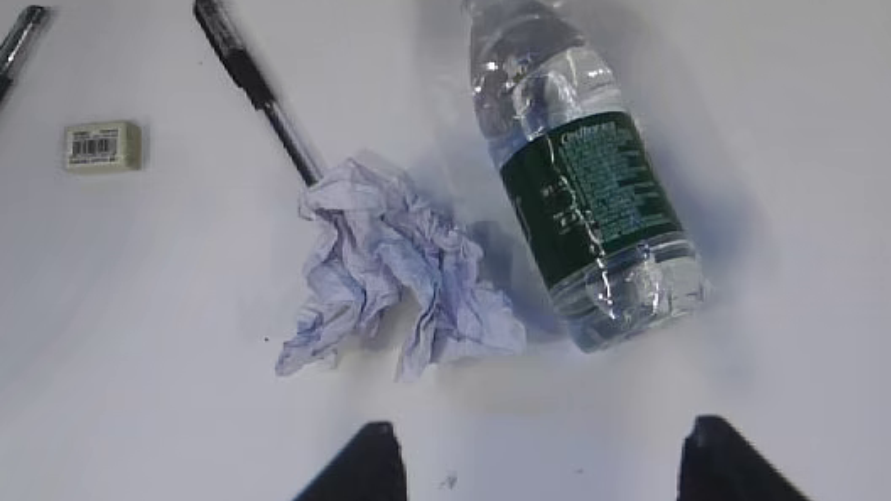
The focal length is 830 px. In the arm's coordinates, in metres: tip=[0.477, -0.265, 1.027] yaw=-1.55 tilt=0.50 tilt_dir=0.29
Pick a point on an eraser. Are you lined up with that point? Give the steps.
Eraser: at (98, 149)
Going straight down, the gripper lands at: (608, 359)
Gap right in the image ≈ -0.241 m
Gap up in the image ≈ 0.101 m
Image right, in the arm's axes = (cos(yaw), sin(yaw)) = (cos(-1.55), sin(-1.55)) = (0.021, -1.000)
Image up, in the arm's axes = (-sin(yaw), cos(yaw)) = (1.000, 0.021)
Move = gap right × image right + gap up × image up = -0.241 × (0.021, -1.000) + 0.101 × (1.000, 0.021) = (0.096, 0.243) m
Target = tip + move = (0.477, -0.265) + (0.096, 0.243) = (0.573, -0.022) m
Distance to move = √(0.096² + 0.243²) = 0.261 m
Lined up (within 0.02 m)? 0.261 ≥ 0.02, so no
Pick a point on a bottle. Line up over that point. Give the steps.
Bottle: at (616, 258)
Going straight down, the gripper lands at: (608, 359)
Gap right in the image ≈ 0.006 m
Gap up in the image ≈ 0.040 m
Image right, in the arm's axes = (cos(yaw), sin(yaw)) = (cos(-1.55), sin(-1.55)) = (0.021, -1.000)
Image up, in the arm's axes = (-sin(yaw), cos(yaw)) = (1.000, 0.021)
Move = gap right × image right + gap up × image up = 0.006 × (0.021, -1.000) + 0.040 × (1.000, 0.021) = (0.040, -0.005) m
Target = tip + move = (0.477, -0.265) + (0.040, -0.005) = (0.517, -0.270) m
Distance to move = √(0.040² + (-0.005)²) = 0.040 m
Lined up before the move (within 0.02 m)? 0.040 ≥ 0.02, so no
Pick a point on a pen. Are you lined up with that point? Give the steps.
Pen: at (223, 36)
Going straight down, the gripper lands at: (608, 359)
Gap right in the image ≈ -0.182 m
Gap up in the image ≈ 0.155 m
Image right, in the arm's axes = (cos(yaw), sin(yaw)) = (cos(-1.55), sin(-1.55)) = (0.021, -1.000)
Image up, in the arm's axes = (-sin(yaw), cos(yaw)) = (1.000, 0.021)
Move = gap right × image right + gap up × image up = -0.182 × (0.021, -1.000) + 0.155 × (1.000, 0.021) = (0.151, 0.185) m
Target = tip + move = (0.477, -0.265) + (0.151, 0.185) = (0.628, -0.080) m
Distance to move = √(0.151² + 0.185²) = 0.239 m
Lined up (within 0.02 m)? 0.239 ≥ 0.02, so no
